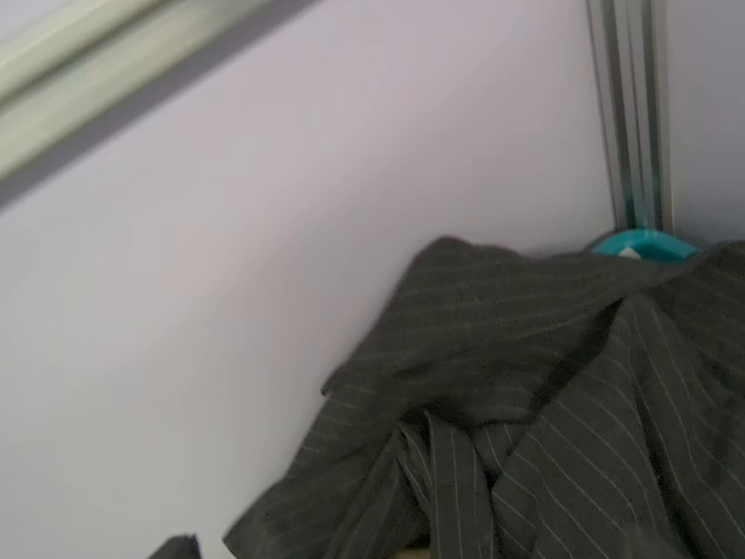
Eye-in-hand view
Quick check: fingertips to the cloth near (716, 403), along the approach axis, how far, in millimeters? 144 millimeters in the pointing direction.
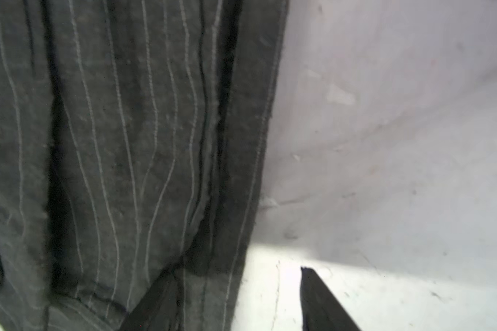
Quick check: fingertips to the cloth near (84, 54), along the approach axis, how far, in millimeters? 16 millimeters in the pointing direction.
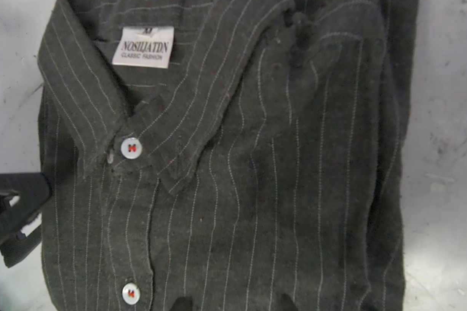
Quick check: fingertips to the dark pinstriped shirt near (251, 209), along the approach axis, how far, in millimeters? 39 millimeters in the pointing direction.
